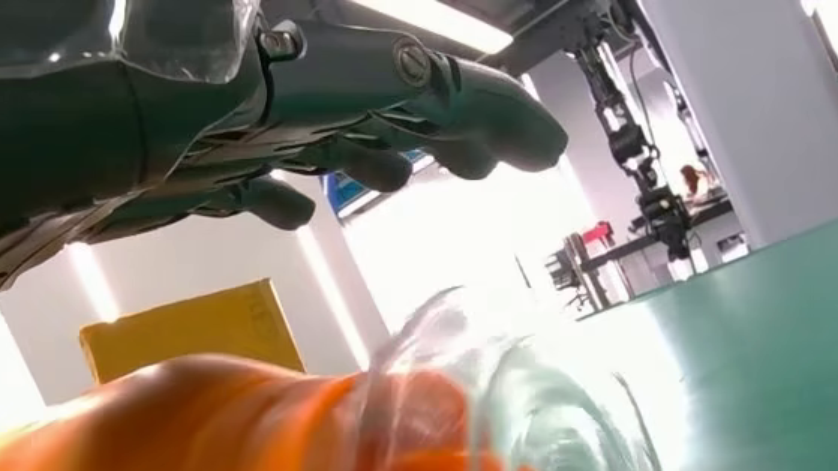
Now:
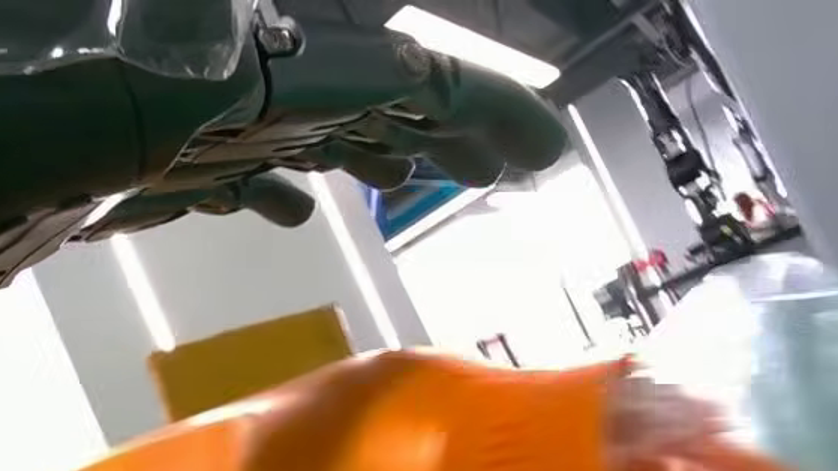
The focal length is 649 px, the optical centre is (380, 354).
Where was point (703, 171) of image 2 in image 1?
[644, 146]
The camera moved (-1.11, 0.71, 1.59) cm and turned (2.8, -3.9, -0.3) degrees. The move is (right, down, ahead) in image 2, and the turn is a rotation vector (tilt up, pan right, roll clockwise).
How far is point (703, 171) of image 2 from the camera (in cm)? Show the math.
Match in image 1: (644, 146)
Lens distortion: small
Corrected for the turn = (644, 146) rotated by (-2.8, 3.9, 0.3) degrees = (694, 176)
Disparity in x = 694 - 703 = -9 px, too small to triangulate
Depth ≈ 116.7 cm
